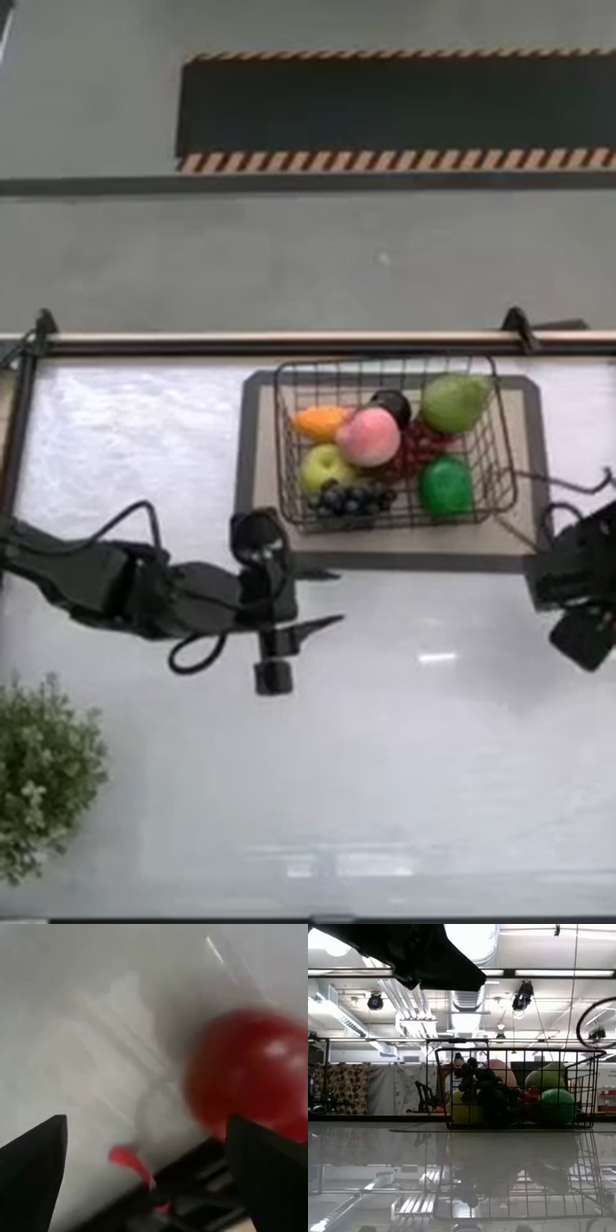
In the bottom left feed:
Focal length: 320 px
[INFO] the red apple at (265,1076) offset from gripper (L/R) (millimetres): 51 right
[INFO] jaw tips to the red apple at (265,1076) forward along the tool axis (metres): 0.03
